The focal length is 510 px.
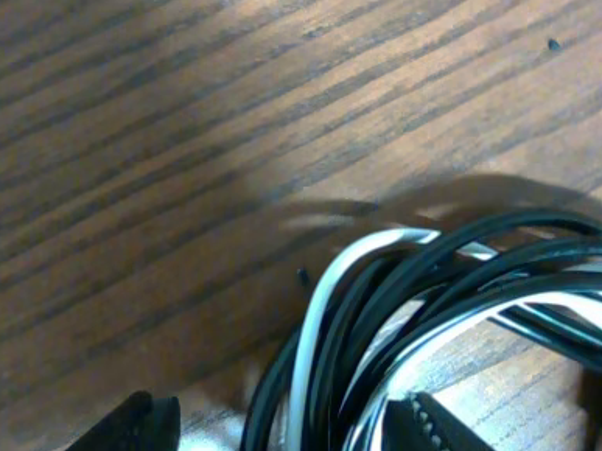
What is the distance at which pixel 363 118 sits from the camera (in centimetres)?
11.4

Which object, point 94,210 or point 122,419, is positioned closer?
point 122,419

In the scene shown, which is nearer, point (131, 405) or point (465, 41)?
point (131, 405)

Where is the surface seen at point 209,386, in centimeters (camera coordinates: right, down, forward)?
(-2.0, 3.5, 10.8)

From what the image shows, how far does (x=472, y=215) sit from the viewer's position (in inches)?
4.81

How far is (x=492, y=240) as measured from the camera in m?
0.12

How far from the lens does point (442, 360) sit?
122mm

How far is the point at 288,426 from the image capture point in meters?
0.10

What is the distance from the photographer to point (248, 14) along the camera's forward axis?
107 millimetres

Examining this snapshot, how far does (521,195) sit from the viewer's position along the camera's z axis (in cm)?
12.5

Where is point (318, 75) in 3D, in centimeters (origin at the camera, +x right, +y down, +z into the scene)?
(0.4, -3.3, 11.1)

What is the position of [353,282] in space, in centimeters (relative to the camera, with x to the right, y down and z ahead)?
(1.1, 1.2, 10.9)

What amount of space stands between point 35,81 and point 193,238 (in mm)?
43

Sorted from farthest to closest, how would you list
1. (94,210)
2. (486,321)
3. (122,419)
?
1. (486,321)
2. (94,210)
3. (122,419)

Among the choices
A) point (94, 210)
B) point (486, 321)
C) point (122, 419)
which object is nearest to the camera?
point (122, 419)

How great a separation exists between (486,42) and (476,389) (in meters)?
0.08

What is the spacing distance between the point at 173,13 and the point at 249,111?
2.5 centimetres

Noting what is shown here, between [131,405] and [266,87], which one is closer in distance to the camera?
[131,405]

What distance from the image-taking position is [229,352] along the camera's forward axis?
10.9 cm

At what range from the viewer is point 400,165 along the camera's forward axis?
0.384 ft

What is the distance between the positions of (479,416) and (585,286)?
0.135 ft

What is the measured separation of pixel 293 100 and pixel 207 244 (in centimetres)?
3.6

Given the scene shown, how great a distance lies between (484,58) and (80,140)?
0.09 metres
